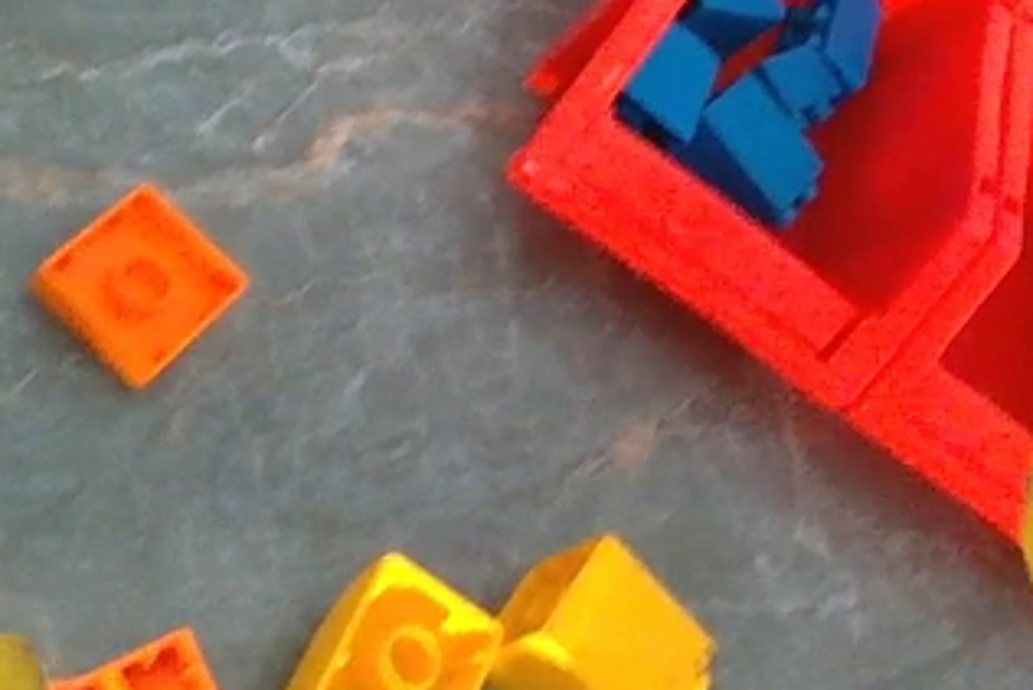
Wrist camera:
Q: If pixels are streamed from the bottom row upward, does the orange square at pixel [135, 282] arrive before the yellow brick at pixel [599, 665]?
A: No.
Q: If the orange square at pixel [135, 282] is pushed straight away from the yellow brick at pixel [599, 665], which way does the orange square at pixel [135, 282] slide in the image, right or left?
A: Left.
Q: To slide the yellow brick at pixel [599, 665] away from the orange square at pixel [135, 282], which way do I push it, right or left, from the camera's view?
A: Right.
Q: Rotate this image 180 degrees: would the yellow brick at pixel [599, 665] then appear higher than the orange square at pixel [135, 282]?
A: Yes.
